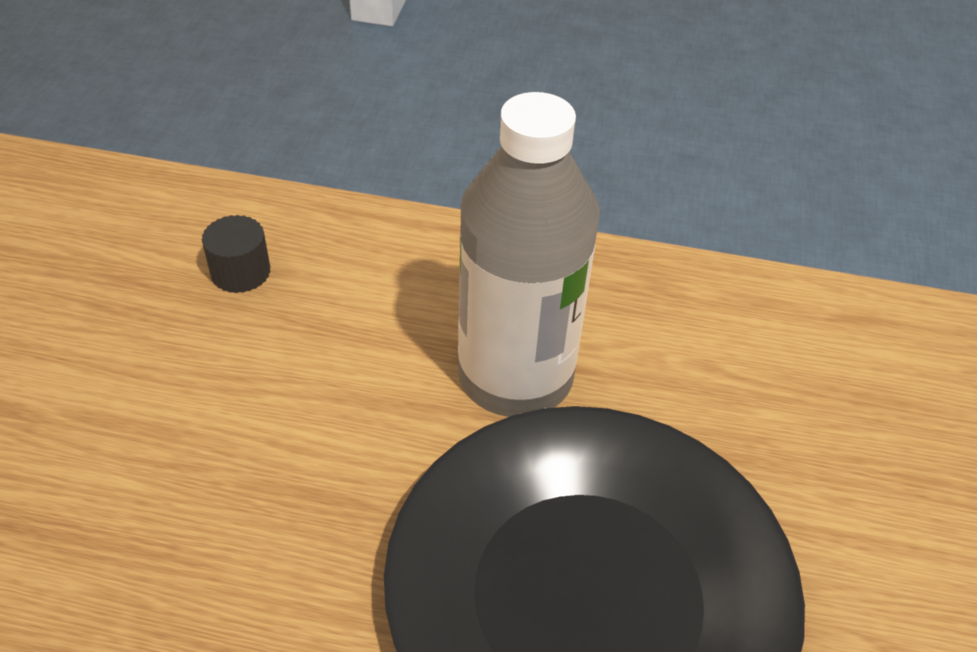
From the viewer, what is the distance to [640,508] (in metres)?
0.465

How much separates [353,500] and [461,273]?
118 millimetres

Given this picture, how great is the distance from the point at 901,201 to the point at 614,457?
64.64 inches

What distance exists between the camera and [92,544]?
44.8 centimetres

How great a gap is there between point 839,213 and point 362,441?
1592mm

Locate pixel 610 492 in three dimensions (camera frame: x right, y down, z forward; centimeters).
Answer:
(5.8, 7.9, 46.9)

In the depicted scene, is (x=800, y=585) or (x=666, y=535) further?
(x=666, y=535)

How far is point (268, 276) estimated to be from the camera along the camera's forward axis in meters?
0.562

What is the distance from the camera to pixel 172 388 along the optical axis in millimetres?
508

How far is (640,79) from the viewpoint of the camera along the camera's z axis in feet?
7.049

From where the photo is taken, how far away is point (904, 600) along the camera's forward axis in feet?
1.454

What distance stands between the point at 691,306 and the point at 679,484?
12.9cm

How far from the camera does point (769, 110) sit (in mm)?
2091

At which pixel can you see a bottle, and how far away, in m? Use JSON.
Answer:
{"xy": [525, 262], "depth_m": 0.420}

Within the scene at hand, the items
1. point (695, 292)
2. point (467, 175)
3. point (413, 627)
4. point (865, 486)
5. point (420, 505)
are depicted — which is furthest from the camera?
point (467, 175)

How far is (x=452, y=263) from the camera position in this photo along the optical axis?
0.575 meters

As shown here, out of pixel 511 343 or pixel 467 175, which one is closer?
pixel 511 343

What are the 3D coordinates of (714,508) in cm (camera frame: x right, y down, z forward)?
(10.4, 8.4, 45.5)
